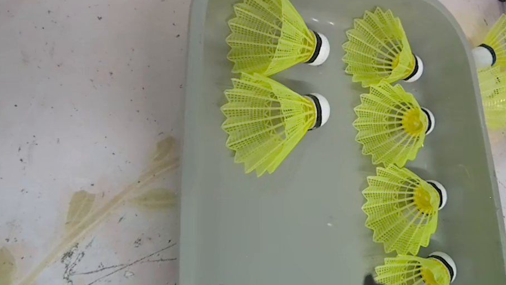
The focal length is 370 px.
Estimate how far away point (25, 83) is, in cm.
21.8
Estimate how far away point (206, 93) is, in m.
0.27
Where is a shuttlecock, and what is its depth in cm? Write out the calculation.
Pixel: (271, 116)
Edges: (255, 170), (283, 85)
Size in the image = sqrt((283 - 255)**2 + (170 - 85)**2) = 89 px
True size ~ 5.7 cm
Distance = focal length * true size / size in the image = 370 * 5.7 / 89 = 23.7 cm
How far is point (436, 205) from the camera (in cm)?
30.5
